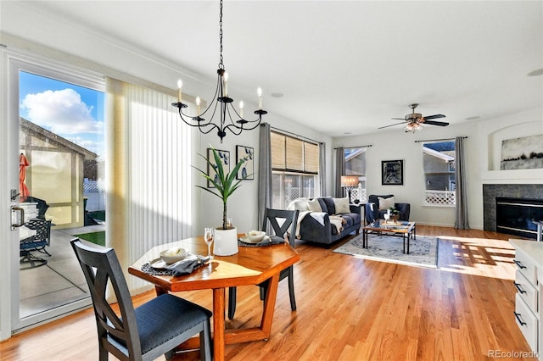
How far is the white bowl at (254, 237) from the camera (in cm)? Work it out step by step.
Edge pixels: (245, 235), (264, 237)
Physical size: about 15.6 cm
Apparent size = sqrt((264 - 245)^2 + (237 - 235)^2) = 19 px
Focal length: about 260 px
Distance from the camera = focal length * physical size / apparent size = 260 * 15.6 / 19 = 213.5 cm
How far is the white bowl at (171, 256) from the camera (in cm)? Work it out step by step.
Edge pixels: (161, 259), (186, 251)
Physical size: about 15.8 cm
Apparent size = sqrt((186 - 161)^2 + (259 - 251)^2) = 26 px
Distance from the camera = focal length * physical size / apparent size = 260 * 15.8 / 26 = 158.0 cm
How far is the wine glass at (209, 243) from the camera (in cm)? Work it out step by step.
Edge pixels: (211, 227), (208, 258)
Physical size: about 20.6 cm
Apparent size = sqrt((211 - 208)^2 + (258 - 227)^2) = 31 px
Distance from the camera = focal length * physical size / apparent size = 260 * 20.6 / 31 = 172.8 cm
